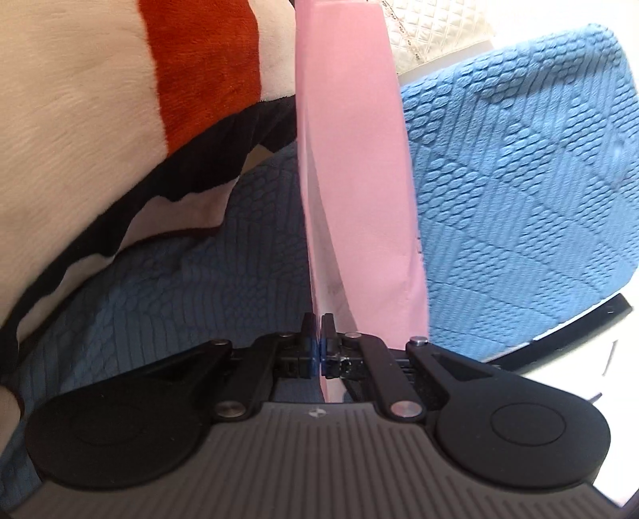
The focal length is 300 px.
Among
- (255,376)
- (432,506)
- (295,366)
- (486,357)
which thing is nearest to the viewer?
(432,506)

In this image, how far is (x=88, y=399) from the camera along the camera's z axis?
5.3cm

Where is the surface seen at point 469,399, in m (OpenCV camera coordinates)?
(0.036, 0.034, 0.060)

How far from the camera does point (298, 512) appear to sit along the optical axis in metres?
0.035

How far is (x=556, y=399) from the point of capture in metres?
0.052

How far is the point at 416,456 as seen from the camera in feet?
0.151

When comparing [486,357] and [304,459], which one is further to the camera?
[486,357]

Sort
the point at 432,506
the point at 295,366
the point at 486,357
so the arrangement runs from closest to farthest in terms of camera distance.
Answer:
the point at 432,506
the point at 295,366
the point at 486,357

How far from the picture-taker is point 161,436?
1.88 inches

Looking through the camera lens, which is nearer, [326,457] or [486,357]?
[326,457]

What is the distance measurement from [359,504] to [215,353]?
66 mm

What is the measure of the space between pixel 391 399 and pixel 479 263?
0.259m

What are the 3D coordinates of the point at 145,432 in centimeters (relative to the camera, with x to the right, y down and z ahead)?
(-3.6, 3.6, 4.7)

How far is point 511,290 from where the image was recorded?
274 mm

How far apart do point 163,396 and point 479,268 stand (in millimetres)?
297

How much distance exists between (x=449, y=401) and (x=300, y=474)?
0.126 ft

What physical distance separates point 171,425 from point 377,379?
52 millimetres

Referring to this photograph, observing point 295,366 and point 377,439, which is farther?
point 295,366

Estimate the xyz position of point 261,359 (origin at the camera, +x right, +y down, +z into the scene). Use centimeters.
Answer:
(-1.8, 3.0, 8.6)

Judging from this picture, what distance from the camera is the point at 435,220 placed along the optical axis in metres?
0.277

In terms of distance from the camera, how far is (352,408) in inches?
2.44

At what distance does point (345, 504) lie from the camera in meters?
0.036

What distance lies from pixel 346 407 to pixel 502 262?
278 millimetres
